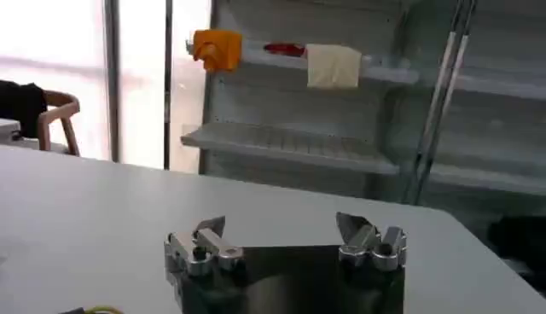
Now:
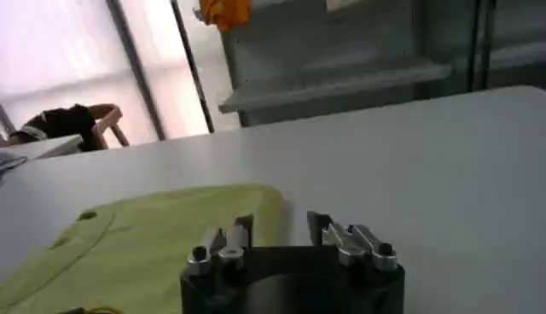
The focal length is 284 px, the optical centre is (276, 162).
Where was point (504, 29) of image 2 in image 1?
[447, 148]
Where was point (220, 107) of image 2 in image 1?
[183, 138]
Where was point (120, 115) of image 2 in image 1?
[77, 111]
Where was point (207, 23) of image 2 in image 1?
[195, 58]
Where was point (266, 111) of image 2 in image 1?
[228, 153]
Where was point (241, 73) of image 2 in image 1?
[214, 111]
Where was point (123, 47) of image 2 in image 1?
[106, 47]
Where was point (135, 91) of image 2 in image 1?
[102, 91]
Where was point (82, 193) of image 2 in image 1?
out of view
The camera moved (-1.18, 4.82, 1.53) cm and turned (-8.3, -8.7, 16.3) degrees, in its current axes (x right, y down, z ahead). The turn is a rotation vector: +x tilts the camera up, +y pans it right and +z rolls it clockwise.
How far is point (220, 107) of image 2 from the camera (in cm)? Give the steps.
Same point in image 1: (183, 138)
Lens distortion: small
Without the rotation = (183, 138) rotated by (8.3, 8.7, -16.3) degrees = (219, 119)
Shift in y = 119 − 107 = 12 px
Pixels from centre = 119 − 162 = -43 px
Depth = (focal length × move down − pixels from centre × move ahead) ÷ shift = (284 × 4.82 − (-43) × 1.53) ÷ 12 = (1368.88 − (-65.79)) ÷ 12 = 1434.67 ÷ 12 = 119.6 cm
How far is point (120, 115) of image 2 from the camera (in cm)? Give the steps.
Same point in image 1: (77, 111)
Lens distortion: small
Without the rotation = (77, 111) rotated by (8.3, 8.7, -16.3) degrees = (121, 123)
Shift in y = 123 − 115 = 8 px, too small to triangulate
Depth ≈ 167.7 cm
